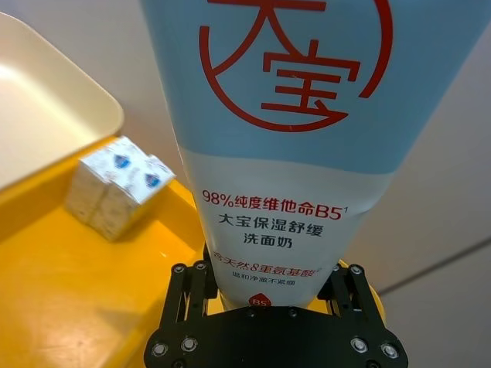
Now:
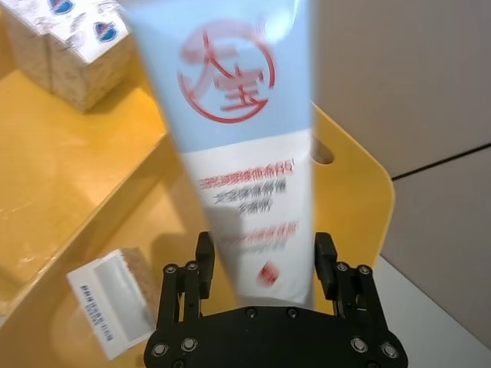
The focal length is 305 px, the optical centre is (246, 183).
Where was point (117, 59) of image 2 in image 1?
[153, 199]
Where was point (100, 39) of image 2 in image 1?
[149, 185]
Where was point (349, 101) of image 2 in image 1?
hidden
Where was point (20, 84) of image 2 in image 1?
[61, 218]
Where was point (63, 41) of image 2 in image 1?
[122, 187]
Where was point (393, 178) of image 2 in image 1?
[377, 293]
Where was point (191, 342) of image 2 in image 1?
on the gripper
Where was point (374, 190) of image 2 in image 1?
hidden
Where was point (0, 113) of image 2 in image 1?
[41, 242]
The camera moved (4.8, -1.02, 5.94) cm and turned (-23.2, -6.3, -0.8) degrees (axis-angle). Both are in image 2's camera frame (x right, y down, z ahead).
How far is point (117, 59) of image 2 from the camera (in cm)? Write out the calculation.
Same point in image 1: (153, 199)
Lens distortion: small
With the camera's turn undone = (153, 199) rotated by (23.2, 6.3, 0.8) degrees = (185, 71)
Parallax in x = 185 − 117 = 68 px
Pixels from centre = 185 − 246 = -61 px
Depth = (focal length × move right − pixels from centre × move ahead) ÷ parallax = (305 × 4.8 − (-61) × 5.94) ÷ 68 = (1464 − (-362.34)) ÷ 68 = 1826.34 ÷ 68 = 26.9 cm
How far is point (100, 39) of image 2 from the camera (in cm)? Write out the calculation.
Same point in image 1: (149, 185)
Lens distortion: small
With the camera's turn undone = (149, 185) rotated by (23.2, 6.3, 0.8) degrees = (180, 55)
Parallax in x = 180 − 100 = 80 px
Pixels from centre = 180 − 246 = -66 px
Depth = (focal length × move right − pixels from centre × move ahead) ÷ parallax = (305 × 4.8 − (-66) × 5.94) ÷ 80 = (1464 − (-392.04)) ÷ 80 = 1856.04 ÷ 80 = 23.2 cm
